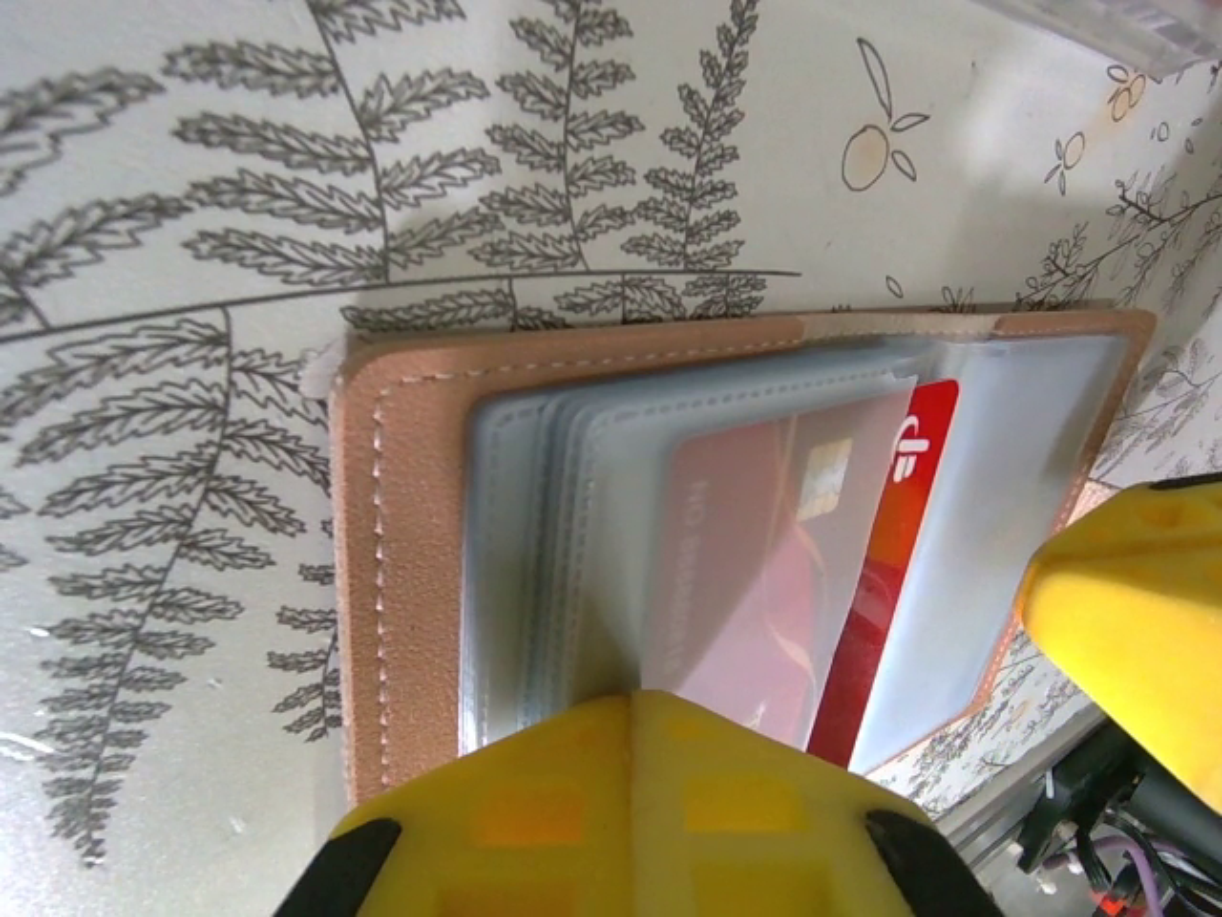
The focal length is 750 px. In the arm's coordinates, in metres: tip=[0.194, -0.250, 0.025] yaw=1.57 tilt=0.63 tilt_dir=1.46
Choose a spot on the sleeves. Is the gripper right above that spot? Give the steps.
Sleeves: pixel (575, 554)
Going straight down, the gripper lands at: (574, 670)
Error right in the image ≈ -0.005 m
Error up in the image ≈ 0.029 m
Image right, in the arm's axes = (cos(yaw), sin(yaw)) = (cos(1.57), sin(1.57)) = (0.001, 1.000)
Image up, in the arm's axes = (-sin(yaw), cos(yaw)) = (-1.000, 0.001)
Move = error right × image right + error up × image up = -0.005 × (0.001, 1.000) + 0.029 × (-1.000, 0.001) = (-0.029, -0.005) m
Goal = tip + move = (0.194, -0.250) + (-0.029, -0.005) = (0.165, -0.255) m
Distance to move = √((-0.029)² + (-0.005)²) = 0.029 m
Lined up (within 0.02 m)? 0.029 ≥ 0.02, so no
